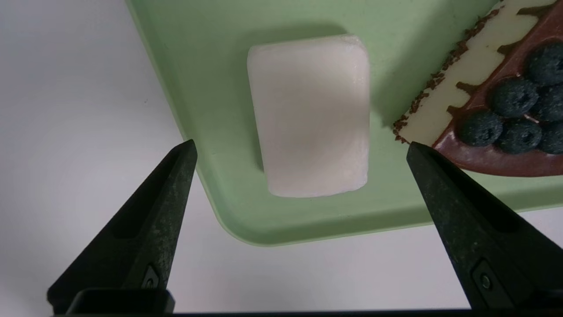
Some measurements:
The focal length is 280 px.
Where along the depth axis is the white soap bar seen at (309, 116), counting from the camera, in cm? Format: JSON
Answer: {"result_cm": 14}
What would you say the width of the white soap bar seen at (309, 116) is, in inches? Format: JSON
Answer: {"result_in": 2}
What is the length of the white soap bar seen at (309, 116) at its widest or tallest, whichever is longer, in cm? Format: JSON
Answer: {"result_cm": 8}
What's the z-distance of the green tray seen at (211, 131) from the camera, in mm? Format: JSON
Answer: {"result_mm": 179}
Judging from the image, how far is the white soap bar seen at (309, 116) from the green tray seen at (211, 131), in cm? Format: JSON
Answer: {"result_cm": 7}
